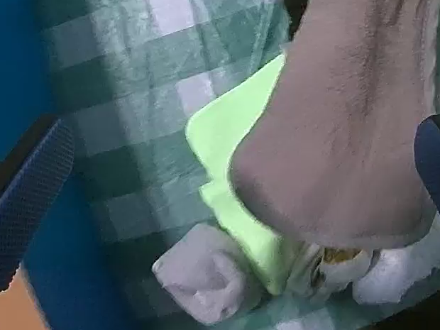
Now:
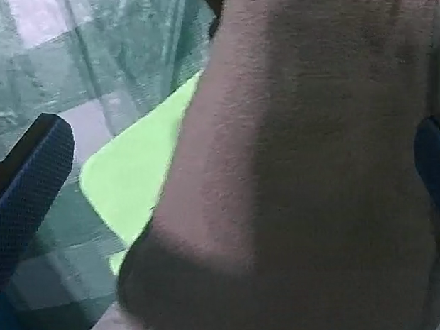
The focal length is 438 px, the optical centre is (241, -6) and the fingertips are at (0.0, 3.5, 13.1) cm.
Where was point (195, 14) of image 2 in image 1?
[278, 20]
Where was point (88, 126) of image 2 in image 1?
[198, 91]
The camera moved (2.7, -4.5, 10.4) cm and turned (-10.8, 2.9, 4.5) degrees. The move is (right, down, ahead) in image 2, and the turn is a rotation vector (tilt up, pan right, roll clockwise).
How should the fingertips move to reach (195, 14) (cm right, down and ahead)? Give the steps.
Same point in image 1: (278, 20)
Lens distortion: small
Without the rotation = (278, 20) rotated by (10.8, -2.9, -4.5) degrees = (255, -65)
Shift in y = -65 - 14 = -79 px
Pixels from centre = -65 - (-6) = -59 px
Depth = (focal length * move down - pixels from centre * move ahead) / shift = (438 * (-4.5) - (-59) * 10.4) / (-79) = (-1971 - (-613.6)) / (-79) = -1357.4 / (-79) = 17.2 cm
Right of the camera = (x - centre x) * depth / focal length = (195 - 241) * 17.2 / 438 = -1.8 cm
Down from the camera = (y - centre y) * depth / focal length = (14 - (-6)) * 17.2 / 438 = 0.8 cm
From the fingertips = (right, down, depth) - fingertips = (-1.8, 0.8, 17.2) - (0.0, 3.5, 13.1) = (-1.8, -2.7, 4.1) cm
Is that point where the fingertips would close? no
